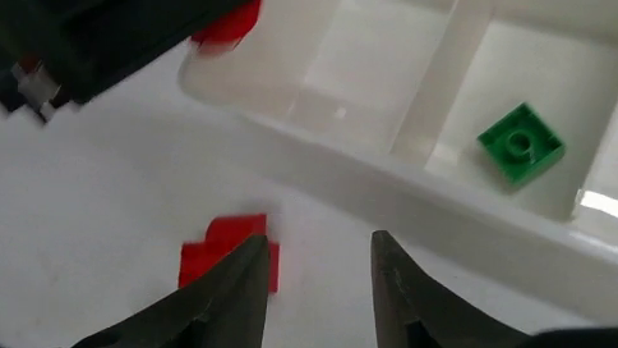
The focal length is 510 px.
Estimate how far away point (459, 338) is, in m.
0.074
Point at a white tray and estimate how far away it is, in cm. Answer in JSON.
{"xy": [427, 10], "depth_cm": 33.1}
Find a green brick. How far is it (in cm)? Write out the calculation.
Location: (522, 147)
Edges: (502, 118), (543, 172)
Size in the image = sqrt((543 - 502)^2 + (172 - 118)^2) = 68 px
True size ≈ 3.5 cm
Distance from the camera = focal length * true size / size in the image = 510 * 3.5 / 68 = 26.2 cm
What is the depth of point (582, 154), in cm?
27.0
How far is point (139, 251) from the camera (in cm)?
36.8
